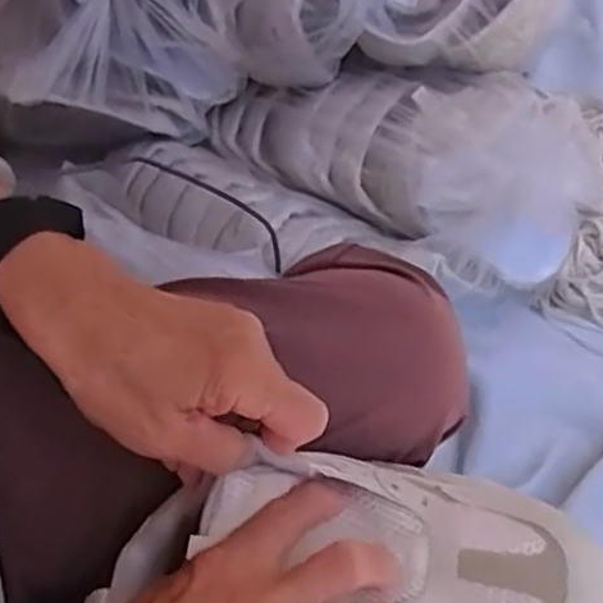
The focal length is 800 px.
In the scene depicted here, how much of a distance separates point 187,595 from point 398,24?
648mm

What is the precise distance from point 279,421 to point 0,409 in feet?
0.580

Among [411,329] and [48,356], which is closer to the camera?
[48,356]

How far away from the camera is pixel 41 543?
1.408 ft

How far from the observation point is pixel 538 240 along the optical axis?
791mm

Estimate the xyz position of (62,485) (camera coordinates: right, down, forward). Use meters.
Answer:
(-0.129, 0.099, 0.431)

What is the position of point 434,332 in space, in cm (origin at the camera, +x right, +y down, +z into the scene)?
(6.8, 1.5, 41.1)

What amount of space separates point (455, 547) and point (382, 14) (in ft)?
1.956

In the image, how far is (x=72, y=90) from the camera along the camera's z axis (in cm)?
78.0

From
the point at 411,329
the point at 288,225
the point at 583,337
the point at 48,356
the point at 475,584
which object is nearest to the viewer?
the point at 48,356

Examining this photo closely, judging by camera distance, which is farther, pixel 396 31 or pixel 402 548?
pixel 396 31

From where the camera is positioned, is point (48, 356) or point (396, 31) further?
point (396, 31)

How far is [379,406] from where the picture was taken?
15.82 inches

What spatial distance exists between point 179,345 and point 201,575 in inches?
3.53

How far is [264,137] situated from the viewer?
85.4 cm

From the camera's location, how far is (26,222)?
1.102ft

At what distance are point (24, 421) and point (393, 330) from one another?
0.202m

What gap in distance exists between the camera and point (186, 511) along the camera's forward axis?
38.2 cm

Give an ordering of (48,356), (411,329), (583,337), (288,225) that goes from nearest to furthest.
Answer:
1. (48,356)
2. (411,329)
3. (288,225)
4. (583,337)

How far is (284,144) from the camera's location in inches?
32.49

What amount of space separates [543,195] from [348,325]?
411 mm

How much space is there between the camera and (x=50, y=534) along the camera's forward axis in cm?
43.0

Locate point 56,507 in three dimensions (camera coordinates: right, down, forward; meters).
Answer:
(-0.131, 0.110, 0.431)
